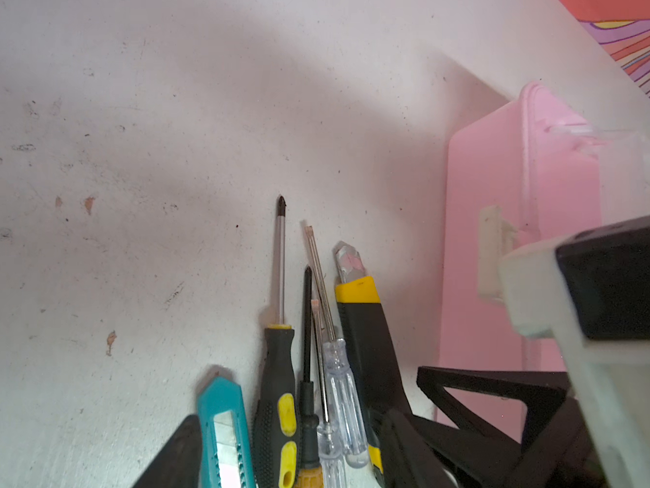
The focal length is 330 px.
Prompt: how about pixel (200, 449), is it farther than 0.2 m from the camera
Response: No.

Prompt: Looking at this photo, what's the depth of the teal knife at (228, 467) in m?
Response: 0.166

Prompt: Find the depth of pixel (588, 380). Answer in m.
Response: 0.115

